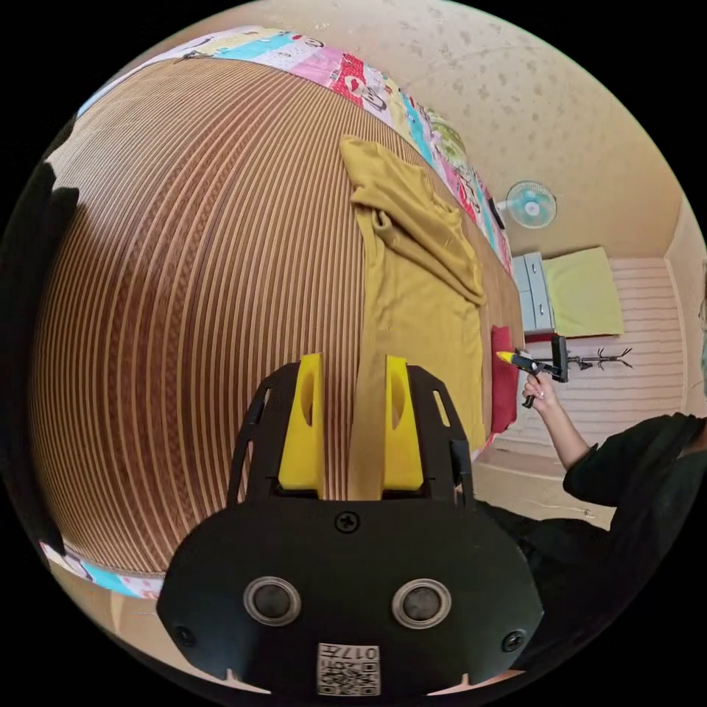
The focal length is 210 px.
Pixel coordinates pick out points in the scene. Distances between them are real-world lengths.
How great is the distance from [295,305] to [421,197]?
51.5 centimetres

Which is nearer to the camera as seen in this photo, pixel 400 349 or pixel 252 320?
pixel 252 320

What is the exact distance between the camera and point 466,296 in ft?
2.076

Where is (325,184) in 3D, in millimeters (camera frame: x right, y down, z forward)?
(-60, -325, 295)

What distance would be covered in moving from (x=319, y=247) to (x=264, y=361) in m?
0.193

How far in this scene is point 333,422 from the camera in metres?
0.305

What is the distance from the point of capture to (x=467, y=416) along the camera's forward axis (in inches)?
24.71

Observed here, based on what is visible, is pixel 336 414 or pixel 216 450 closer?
pixel 216 450

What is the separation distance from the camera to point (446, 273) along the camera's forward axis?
20.55 inches

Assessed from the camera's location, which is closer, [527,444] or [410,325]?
[410,325]

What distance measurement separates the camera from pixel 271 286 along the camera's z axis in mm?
249

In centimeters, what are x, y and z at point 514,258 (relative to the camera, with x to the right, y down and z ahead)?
(244.6, -161.9, 244.0)

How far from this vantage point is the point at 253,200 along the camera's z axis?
0.730ft

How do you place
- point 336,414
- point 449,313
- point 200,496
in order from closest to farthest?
point 200,496 < point 336,414 < point 449,313

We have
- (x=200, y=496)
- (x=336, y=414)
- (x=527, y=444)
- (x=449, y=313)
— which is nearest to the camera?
(x=200, y=496)

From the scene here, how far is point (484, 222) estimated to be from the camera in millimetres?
1101

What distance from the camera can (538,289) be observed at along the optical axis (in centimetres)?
225.0

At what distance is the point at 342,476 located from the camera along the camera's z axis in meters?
0.309

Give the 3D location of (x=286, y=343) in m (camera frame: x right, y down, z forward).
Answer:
(-0.094, -0.024, 0.263)

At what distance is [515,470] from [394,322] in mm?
2986

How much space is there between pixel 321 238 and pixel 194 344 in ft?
0.786

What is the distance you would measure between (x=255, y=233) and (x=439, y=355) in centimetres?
46.0

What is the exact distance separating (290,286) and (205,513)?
0.328 meters
